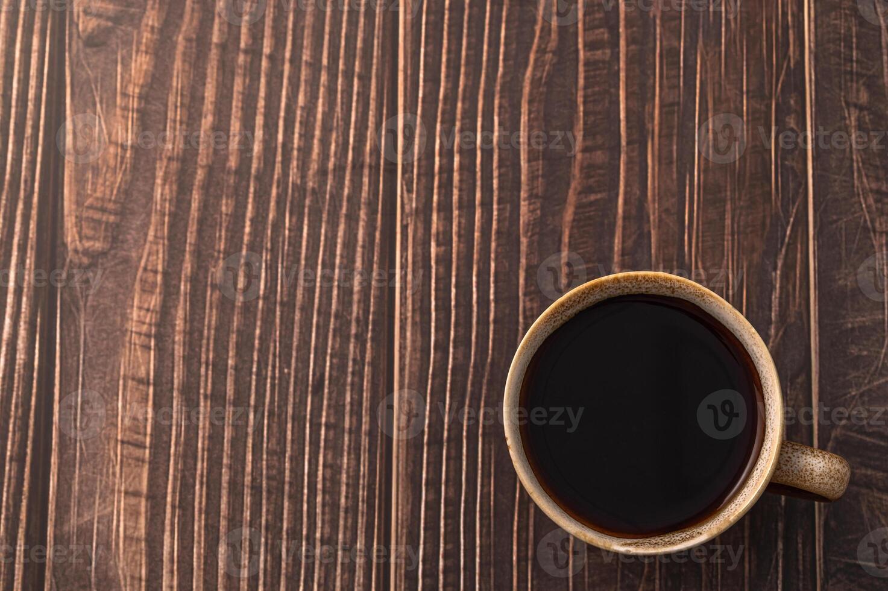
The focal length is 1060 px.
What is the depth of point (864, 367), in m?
0.374
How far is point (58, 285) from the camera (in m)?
0.386
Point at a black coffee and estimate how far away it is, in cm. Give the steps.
Location: (641, 416)
Opposite edges: (531, 465), (753, 364)
Size in pixels = sqrt((753 - 531)^2 + (465 - 364)^2) = 244 px
True size ≈ 7.9 cm
Depth = focal length * true size / size in pixels = 1060 * 7.9 / 244 = 34.3 cm
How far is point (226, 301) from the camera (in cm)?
38.2
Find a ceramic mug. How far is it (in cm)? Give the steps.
Location: (773, 450)
Opposite edges: (525, 338), (829, 500)
Size in pixels = sqrt((829 - 525)^2 + (500 - 338)^2) = 344 px
True size ≈ 10.8 cm
Depth = focal length * true size / size in pixels = 1060 * 10.8 / 344 = 33.3 cm
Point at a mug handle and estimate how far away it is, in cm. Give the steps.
Location: (809, 473)
Opposite edges: (774, 468), (848, 478)
Size in pixels = sqrt((848 - 774)^2 + (478 - 468)^2) = 75 px
True size ≈ 2.3 cm
Depth = focal length * true size / size in pixels = 1060 * 2.3 / 75 = 32.5 cm
